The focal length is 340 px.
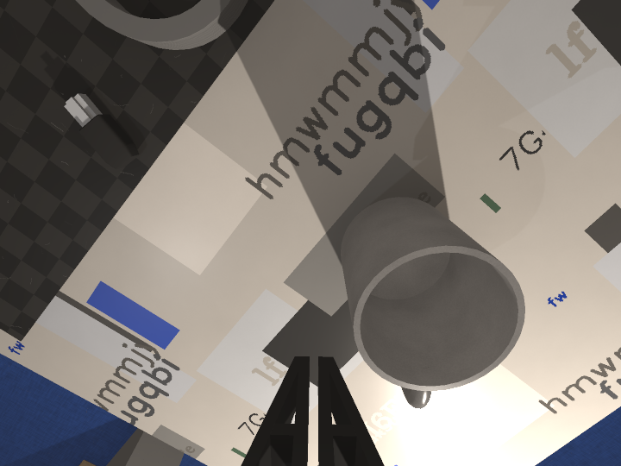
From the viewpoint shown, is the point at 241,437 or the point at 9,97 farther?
the point at 241,437

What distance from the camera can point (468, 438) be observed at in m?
0.288

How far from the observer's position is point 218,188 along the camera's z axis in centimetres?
22.0

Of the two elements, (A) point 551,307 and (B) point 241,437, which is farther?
(B) point 241,437

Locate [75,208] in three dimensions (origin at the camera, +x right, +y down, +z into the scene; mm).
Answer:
(-153, -16, 224)

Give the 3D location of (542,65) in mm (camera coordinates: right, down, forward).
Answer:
(130, -94, 193)

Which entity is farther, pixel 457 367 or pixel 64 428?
pixel 64 428

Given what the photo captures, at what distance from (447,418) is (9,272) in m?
0.348

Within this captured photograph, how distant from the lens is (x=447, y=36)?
0.621 feet

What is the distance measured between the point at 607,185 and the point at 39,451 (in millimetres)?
1680

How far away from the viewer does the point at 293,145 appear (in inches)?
8.27

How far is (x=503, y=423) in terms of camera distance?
0.282 m

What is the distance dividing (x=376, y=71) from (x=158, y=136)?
0.441 feet

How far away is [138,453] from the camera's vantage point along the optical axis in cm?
94.3

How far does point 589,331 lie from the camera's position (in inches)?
9.90

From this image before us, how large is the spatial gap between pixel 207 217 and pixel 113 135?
0.231ft

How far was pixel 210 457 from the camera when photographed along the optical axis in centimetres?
30.0
